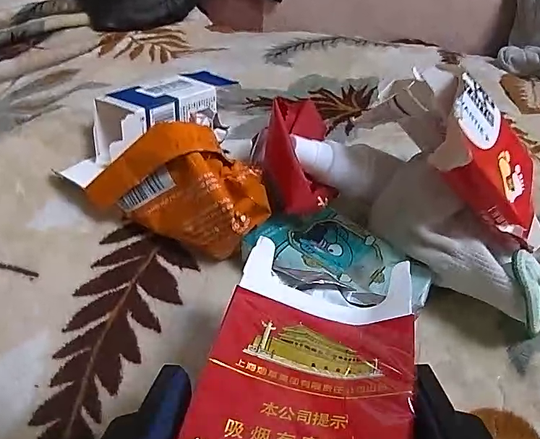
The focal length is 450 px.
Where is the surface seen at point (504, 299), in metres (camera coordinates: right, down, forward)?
(0.099, 0.032, 0.168)

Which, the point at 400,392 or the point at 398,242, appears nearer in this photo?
the point at 400,392

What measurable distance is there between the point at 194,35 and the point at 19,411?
0.422 meters

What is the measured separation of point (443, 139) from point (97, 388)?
16.1 cm

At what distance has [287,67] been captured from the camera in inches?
16.23

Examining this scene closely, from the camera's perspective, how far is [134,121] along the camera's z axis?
22.4cm

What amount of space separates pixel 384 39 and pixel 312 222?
48.5 centimetres

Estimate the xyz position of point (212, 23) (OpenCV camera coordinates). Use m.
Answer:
(-0.073, -0.242, 0.508)

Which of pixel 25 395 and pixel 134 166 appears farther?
pixel 134 166

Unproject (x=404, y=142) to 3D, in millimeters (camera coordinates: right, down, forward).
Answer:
(74, -44, 237)

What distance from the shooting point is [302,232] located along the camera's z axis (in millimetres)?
200

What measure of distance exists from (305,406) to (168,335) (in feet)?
0.289

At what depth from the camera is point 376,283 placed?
180mm

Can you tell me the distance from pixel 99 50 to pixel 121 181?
258mm

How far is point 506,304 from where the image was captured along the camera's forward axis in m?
0.169

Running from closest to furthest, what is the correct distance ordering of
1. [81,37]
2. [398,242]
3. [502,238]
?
[502,238] < [398,242] < [81,37]

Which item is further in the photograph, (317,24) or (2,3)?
(317,24)

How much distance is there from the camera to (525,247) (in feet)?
0.563

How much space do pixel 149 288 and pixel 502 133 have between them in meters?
0.169

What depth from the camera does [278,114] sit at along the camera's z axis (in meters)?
0.213

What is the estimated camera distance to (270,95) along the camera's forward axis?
0.356 meters

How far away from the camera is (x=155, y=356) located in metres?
0.162

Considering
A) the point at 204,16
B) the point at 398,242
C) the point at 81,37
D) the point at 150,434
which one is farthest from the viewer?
the point at 204,16
